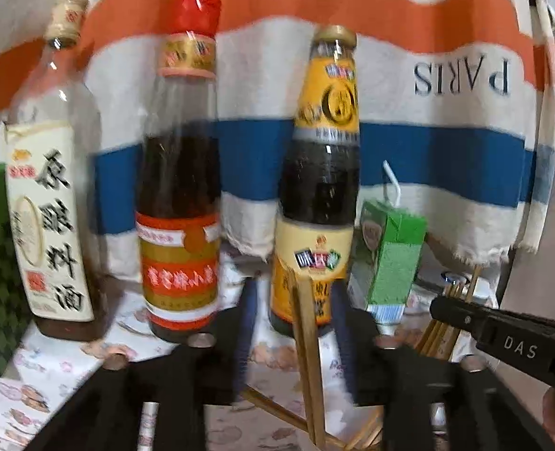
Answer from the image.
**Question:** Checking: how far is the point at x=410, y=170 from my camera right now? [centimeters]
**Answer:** 27.3 cm.

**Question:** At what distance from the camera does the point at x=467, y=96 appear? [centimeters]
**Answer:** 19.5 cm.

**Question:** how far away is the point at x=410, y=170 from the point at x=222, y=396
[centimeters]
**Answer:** 27.5 cm.

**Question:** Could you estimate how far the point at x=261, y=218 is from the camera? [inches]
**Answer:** 9.0 in.

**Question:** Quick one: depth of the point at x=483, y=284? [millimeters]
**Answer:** 295 mm.

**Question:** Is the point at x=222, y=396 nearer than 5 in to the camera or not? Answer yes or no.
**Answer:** Yes.

